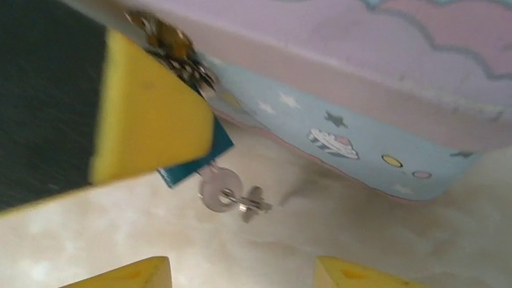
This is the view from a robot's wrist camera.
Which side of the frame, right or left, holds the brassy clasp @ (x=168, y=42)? left
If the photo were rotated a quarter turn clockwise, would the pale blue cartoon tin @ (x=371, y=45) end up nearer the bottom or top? bottom
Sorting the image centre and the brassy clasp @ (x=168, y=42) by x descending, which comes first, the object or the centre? the centre
